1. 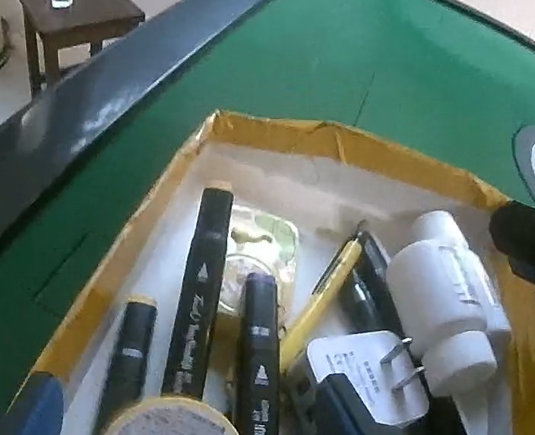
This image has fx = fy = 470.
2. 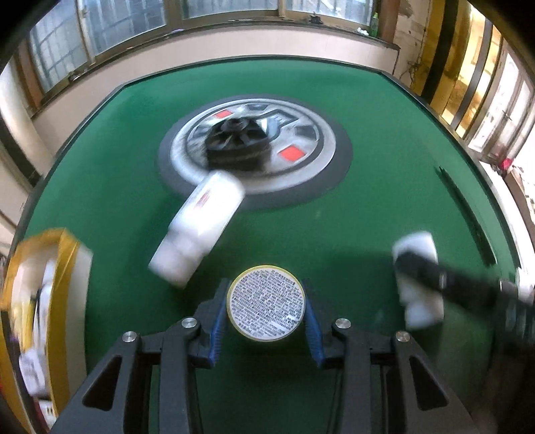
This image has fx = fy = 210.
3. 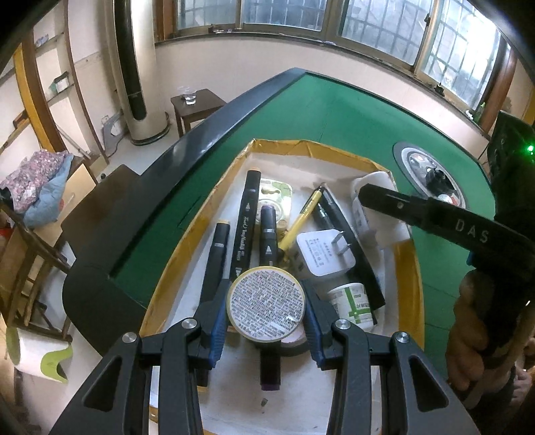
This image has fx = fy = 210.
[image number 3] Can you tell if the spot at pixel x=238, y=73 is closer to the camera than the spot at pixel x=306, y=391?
no

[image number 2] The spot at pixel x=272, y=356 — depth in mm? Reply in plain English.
Its depth is about 111 millimetres.

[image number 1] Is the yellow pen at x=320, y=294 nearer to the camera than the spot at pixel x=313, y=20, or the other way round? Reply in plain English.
The closer one is the yellow pen at x=320, y=294.

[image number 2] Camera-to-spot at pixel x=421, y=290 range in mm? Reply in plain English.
Depth: 95 millimetres.

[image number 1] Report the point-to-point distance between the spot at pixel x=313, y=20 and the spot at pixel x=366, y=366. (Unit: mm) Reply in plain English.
402 millimetres

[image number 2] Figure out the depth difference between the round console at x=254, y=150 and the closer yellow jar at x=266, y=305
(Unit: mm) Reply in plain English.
81 millimetres farther.

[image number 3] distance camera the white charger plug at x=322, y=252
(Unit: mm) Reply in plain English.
It's about 160 millimetres away.

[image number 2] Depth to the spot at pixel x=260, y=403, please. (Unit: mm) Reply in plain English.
Close to 95 millimetres.

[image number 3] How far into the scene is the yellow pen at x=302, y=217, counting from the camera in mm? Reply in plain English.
Somewhere near 194 millimetres.

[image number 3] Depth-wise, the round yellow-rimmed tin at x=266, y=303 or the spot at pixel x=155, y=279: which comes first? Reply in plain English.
The closer one is the round yellow-rimmed tin at x=266, y=303.

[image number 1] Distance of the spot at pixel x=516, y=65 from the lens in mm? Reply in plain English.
Estimated at 563 millimetres.

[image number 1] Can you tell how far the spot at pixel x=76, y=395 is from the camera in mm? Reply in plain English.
About 156 millimetres.

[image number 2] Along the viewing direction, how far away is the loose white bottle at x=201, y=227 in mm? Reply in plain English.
About 125 millimetres from the camera.

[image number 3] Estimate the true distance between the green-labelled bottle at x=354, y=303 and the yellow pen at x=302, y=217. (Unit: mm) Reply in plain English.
Straight line: 94 millimetres.

